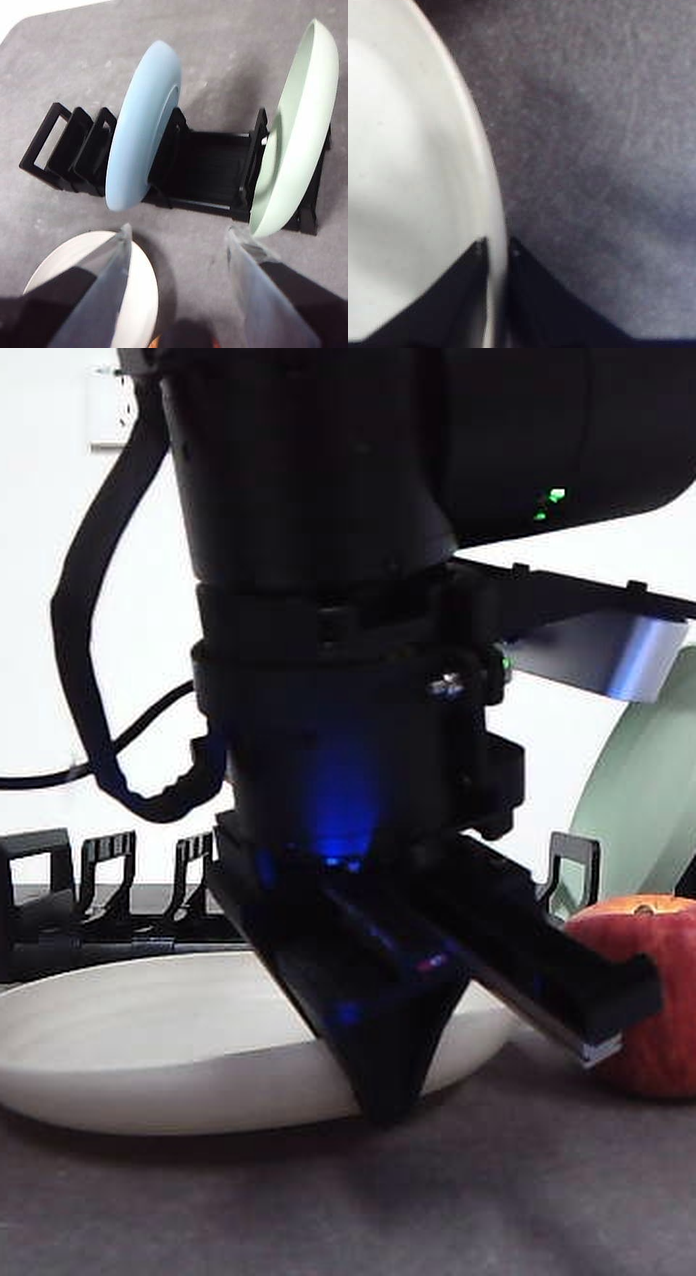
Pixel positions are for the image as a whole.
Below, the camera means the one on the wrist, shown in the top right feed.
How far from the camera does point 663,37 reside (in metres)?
0.136

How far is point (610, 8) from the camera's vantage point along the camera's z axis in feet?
0.457

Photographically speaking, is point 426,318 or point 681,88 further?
point 681,88

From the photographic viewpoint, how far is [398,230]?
156 mm

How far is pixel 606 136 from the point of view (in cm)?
14.1

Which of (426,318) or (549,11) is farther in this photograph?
(549,11)

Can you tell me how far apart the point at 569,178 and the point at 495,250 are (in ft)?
0.126

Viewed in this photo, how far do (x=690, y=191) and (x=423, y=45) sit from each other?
0.092m

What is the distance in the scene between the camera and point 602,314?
0.145m

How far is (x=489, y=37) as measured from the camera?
149mm

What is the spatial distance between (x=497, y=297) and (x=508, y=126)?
0.191 feet

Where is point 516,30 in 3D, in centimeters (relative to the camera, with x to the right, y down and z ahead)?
(-0.2, -4.7, 14.6)

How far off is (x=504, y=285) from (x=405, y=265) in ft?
0.177

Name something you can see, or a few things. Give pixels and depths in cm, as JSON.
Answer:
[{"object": "worktop", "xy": [649, 121], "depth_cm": 13.8}]

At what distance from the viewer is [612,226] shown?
143 millimetres

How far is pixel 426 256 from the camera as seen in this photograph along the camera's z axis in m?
0.151

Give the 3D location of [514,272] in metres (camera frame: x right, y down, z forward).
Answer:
(-0.002, 0.023, 0.107)

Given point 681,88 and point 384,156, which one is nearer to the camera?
point 681,88
